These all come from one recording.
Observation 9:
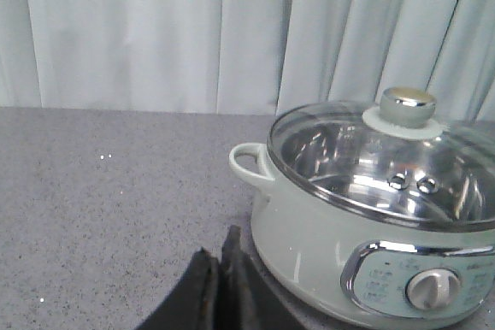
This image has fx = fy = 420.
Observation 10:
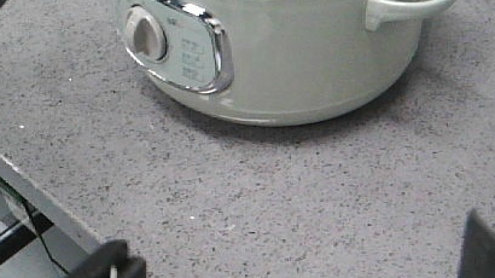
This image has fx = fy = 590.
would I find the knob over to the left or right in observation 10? left
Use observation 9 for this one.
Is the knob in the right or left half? right
